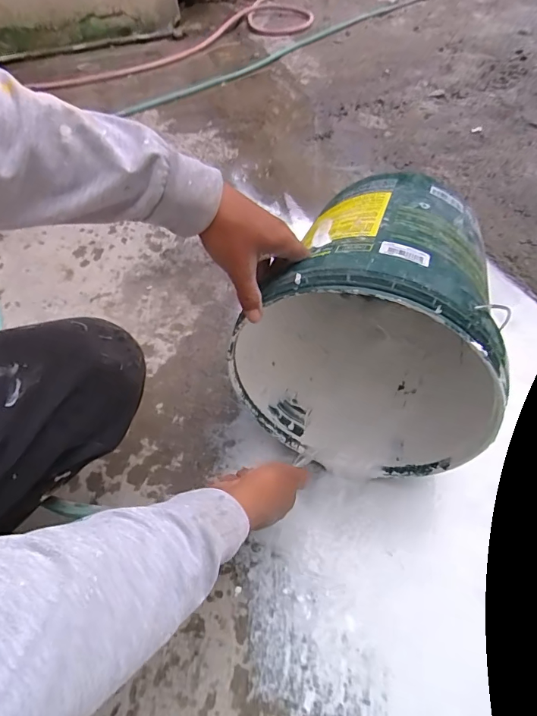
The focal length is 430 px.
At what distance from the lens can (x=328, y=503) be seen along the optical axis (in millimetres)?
584

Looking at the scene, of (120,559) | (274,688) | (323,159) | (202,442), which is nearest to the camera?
(120,559)

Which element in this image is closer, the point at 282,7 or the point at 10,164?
the point at 10,164

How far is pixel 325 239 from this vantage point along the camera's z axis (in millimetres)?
499

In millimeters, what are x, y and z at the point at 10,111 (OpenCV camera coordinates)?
(-168, -161, 283)

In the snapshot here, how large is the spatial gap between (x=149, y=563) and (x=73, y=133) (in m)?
0.300

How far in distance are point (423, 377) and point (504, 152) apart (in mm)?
769

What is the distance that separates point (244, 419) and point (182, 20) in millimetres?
2038

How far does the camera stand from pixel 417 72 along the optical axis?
1443 millimetres

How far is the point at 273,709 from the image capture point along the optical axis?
45.1cm

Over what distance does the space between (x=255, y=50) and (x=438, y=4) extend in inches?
33.50

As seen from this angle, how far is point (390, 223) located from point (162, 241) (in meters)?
0.636

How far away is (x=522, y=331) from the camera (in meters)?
0.727

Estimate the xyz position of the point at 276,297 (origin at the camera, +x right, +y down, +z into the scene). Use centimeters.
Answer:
(0.8, -6.0, 43.0)

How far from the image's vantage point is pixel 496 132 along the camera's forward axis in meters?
1.138

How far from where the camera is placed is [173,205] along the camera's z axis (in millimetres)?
365

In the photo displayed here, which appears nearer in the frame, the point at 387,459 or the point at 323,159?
the point at 387,459

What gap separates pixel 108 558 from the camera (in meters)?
0.258

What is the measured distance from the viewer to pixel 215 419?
0.676 m

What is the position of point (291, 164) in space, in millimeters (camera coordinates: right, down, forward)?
(65, -540, 1213)

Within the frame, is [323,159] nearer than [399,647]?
No

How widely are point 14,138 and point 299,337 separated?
18.67 inches

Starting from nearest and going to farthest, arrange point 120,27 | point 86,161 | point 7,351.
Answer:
point 86,161, point 7,351, point 120,27
